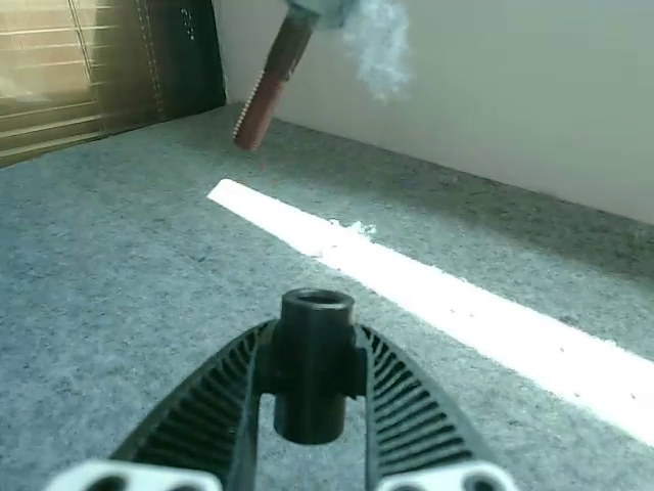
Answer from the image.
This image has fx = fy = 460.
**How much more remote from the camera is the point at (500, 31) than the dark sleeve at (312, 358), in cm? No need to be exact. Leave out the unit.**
31

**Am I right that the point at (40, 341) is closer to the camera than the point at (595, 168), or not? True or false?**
True

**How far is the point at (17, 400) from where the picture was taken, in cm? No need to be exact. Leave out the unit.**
26

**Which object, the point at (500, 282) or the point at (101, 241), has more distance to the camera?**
point at (101, 241)

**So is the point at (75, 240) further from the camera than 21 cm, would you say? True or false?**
True

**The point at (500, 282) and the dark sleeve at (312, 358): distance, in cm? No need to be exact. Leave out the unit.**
26

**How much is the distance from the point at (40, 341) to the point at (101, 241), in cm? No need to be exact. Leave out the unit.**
12

